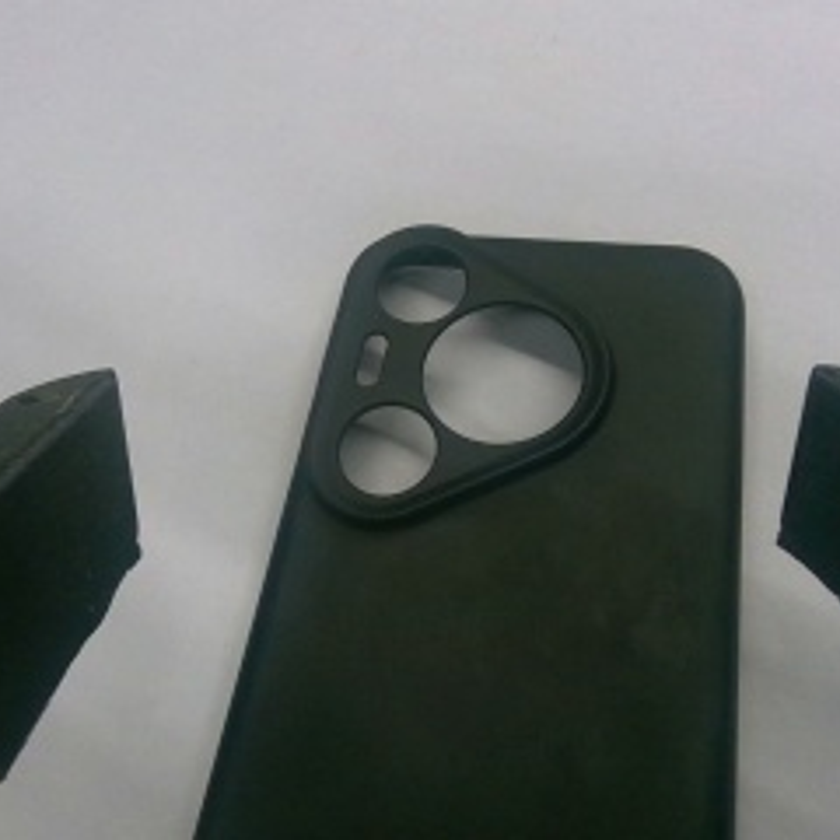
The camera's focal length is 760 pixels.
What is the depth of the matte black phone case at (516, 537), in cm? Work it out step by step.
Physical size ≈ 7.5 cm
Edges: (281, 532), (736, 542)
Size in the image = √((736 - 281)² + (542 - 532)²) = 455 px
Depth = focal length × physical size / size in the image = 760 × 7.5 / 455 = 12.5 cm
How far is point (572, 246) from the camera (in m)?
0.149
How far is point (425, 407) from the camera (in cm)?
13.6
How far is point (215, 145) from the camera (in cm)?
19.5
